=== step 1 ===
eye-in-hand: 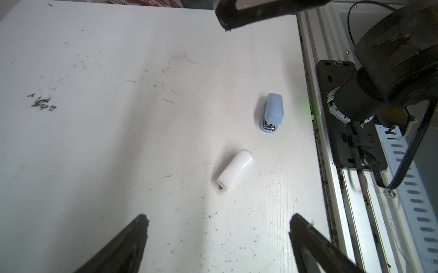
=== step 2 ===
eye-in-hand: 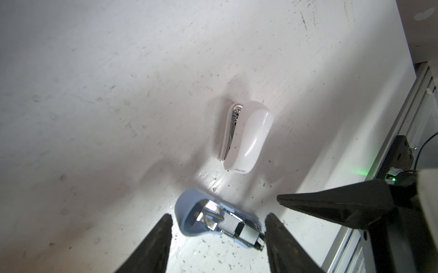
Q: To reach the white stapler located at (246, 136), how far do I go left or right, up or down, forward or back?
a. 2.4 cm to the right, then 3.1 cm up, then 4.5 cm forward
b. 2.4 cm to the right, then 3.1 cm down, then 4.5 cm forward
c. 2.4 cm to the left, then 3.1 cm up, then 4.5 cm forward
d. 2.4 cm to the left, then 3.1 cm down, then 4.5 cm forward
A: a
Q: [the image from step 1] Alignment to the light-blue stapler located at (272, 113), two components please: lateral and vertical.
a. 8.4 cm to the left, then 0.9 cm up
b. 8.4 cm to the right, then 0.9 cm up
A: b
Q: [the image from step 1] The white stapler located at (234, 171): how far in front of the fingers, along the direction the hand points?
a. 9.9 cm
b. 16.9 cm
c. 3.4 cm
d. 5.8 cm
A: a
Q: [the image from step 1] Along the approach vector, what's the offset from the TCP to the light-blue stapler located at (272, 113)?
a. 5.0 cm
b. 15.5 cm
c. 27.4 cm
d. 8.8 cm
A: b
